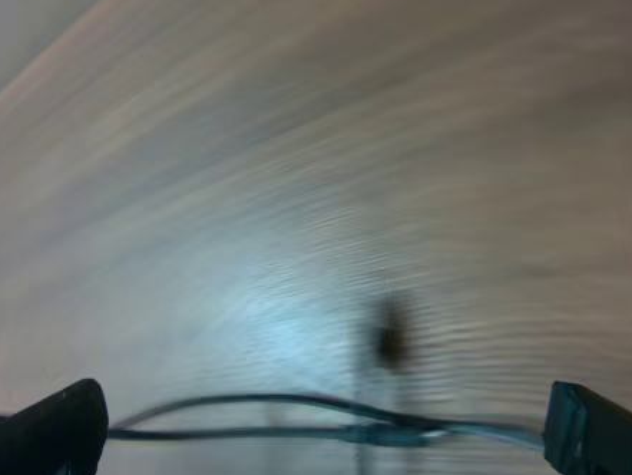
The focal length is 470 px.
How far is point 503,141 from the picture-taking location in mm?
177

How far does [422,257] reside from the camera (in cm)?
18.8

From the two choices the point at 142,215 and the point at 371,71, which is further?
the point at 142,215

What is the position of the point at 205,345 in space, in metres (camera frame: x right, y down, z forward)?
(-0.059, 0.057, 0.251)

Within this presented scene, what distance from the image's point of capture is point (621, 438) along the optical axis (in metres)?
0.072

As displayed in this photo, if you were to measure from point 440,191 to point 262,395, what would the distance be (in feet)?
0.409

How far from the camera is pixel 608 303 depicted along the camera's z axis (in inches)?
5.74

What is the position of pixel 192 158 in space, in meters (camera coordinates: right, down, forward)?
(-0.076, -0.049, 0.293)

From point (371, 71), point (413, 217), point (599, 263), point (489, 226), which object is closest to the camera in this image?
point (599, 263)

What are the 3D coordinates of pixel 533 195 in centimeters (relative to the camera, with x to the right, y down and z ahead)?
(8.0, -1.5, 16.7)

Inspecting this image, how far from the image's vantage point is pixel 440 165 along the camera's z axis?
191mm

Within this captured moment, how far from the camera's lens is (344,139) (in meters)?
0.224

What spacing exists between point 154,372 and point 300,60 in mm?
194

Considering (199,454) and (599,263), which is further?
(199,454)

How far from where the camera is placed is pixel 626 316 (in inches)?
5.60

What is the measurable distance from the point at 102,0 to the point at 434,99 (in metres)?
0.370

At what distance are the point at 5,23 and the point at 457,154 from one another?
503mm

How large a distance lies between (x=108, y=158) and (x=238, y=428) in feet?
0.765

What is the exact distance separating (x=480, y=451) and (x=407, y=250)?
79 mm

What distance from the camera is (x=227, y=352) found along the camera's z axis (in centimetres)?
24.1

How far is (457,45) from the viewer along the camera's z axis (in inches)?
7.80

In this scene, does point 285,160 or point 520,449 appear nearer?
point 520,449

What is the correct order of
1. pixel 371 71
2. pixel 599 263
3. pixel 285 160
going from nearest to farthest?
1. pixel 599 263
2. pixel 371 71
3. pixel 285 160
